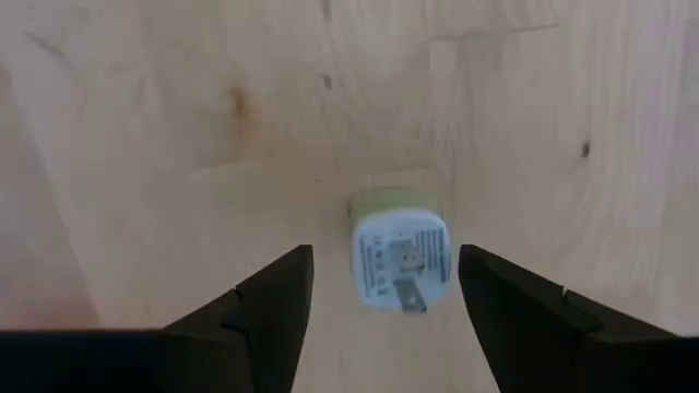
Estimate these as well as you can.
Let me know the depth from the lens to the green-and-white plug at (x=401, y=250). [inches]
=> Approx. 4.2 in
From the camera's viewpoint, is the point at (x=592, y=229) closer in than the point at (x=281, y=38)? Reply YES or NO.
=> NO
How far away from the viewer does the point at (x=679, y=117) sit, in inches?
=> Approx. 5.4 in
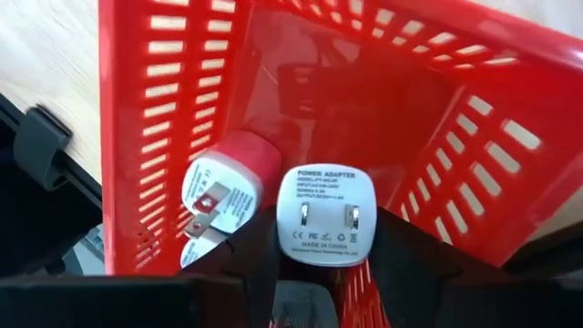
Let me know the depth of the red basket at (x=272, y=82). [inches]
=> Approx. 4.8 in
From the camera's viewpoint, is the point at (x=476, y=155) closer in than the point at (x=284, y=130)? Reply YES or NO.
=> YES
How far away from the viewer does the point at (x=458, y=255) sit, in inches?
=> Approx. 2.6 in
